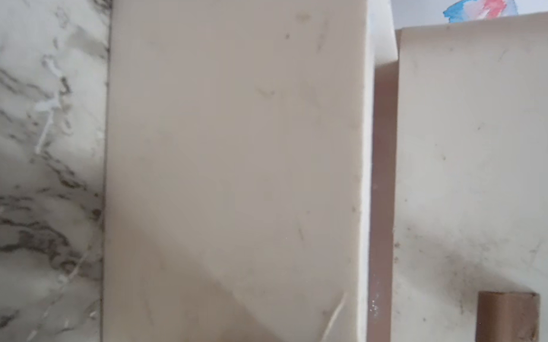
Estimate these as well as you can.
Can you tell how far the spot at pixel [534, 85] is from the camera? [metres]

0.171 metres

Give the depth of the spot at pixel [268, 30] relative to the camera. [metres]

0.101 metres

how far the spot at pixel [35, 44] from the spot at pixel [357, 229]
[metres]

0.088 metres

Checking: how far is the spot at pixel [191, 31] from the spot at pixel [534, 85]? [metres]

0.145 metres

Could you estimate how far the spot at pixel [37, 110] is from the camera? [metres]

0.101 metres

